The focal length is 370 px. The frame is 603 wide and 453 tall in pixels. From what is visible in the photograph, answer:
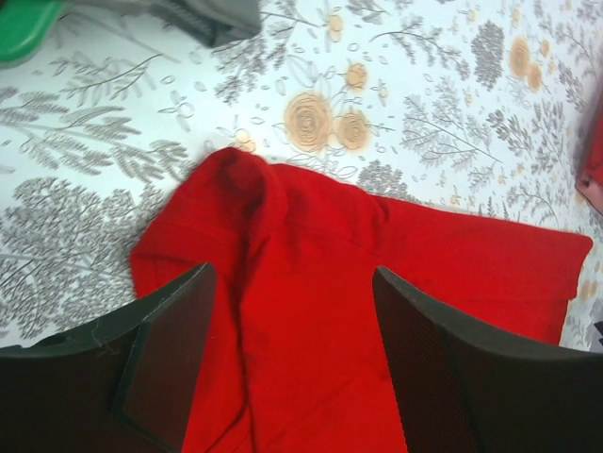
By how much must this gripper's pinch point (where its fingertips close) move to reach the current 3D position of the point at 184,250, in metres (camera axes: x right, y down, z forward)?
(-0.059, -0.007, 0.052)

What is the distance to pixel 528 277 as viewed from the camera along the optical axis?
462 mm

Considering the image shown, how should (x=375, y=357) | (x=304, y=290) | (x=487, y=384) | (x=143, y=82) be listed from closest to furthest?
(x=487, y=384)
(x=143, y=82)
(x=304, y=290)
(x=375, y=357)

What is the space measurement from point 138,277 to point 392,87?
232 millimetres

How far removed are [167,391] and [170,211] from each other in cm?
11.9

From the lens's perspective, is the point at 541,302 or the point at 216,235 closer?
the point at 216,235

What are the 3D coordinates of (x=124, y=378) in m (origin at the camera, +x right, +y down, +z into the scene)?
(-0.034, 0.030, 0.074)

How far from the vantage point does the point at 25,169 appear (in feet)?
0.56

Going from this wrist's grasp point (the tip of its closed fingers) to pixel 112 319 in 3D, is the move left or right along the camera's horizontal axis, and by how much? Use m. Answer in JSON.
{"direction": "left", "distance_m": 0.043}

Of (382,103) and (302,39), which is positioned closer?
(302,39)

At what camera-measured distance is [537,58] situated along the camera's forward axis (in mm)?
409

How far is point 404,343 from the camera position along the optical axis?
0.10 meters

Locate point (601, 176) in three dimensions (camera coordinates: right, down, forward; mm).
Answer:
(407, -71, 484)

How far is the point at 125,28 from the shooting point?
18.3 centimetres

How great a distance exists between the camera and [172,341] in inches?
3.99

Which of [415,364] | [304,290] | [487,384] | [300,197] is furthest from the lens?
[304,290]

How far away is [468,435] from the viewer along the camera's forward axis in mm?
69

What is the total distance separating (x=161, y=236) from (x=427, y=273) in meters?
0.24

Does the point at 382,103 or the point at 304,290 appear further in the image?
the point at 382,103

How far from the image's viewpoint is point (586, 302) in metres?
0.61

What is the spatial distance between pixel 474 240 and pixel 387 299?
295mm

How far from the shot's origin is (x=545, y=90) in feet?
1.41

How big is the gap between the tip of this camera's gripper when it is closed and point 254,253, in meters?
0.07

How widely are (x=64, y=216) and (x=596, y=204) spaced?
26.58 inches

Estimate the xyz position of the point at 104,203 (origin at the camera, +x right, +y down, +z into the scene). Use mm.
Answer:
(-98, -14, 189)

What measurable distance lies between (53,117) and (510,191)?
1.430 feet

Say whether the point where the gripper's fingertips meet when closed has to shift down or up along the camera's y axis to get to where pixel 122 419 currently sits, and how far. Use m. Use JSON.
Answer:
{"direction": "down", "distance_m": 0.020}
